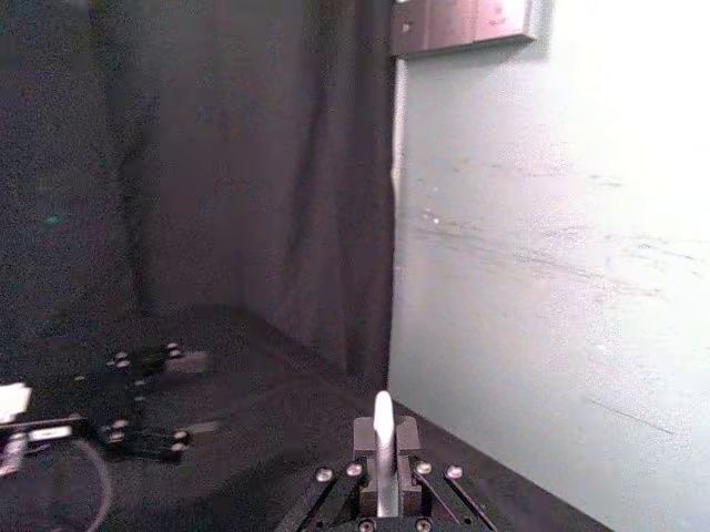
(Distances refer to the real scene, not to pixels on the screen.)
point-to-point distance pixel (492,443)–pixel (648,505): 251 mm
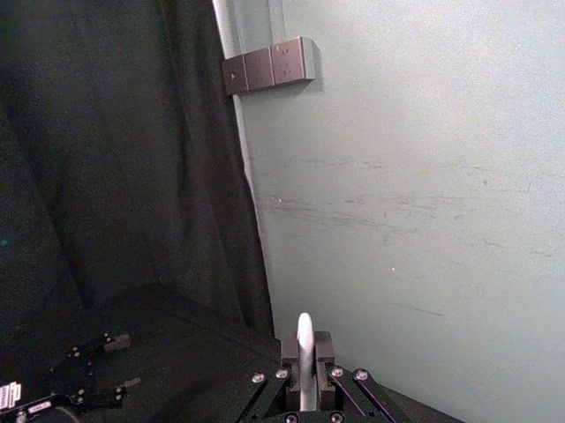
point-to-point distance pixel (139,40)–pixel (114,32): 54 mm
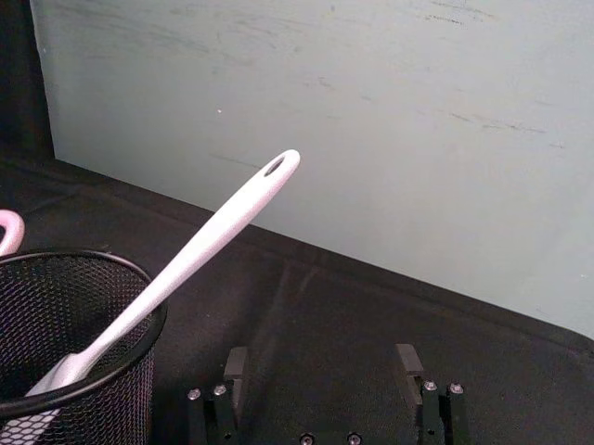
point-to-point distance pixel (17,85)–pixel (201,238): 852 mm
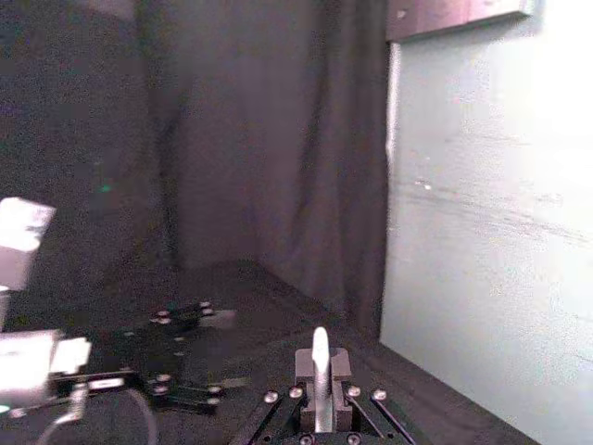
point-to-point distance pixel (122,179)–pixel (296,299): 394 mm
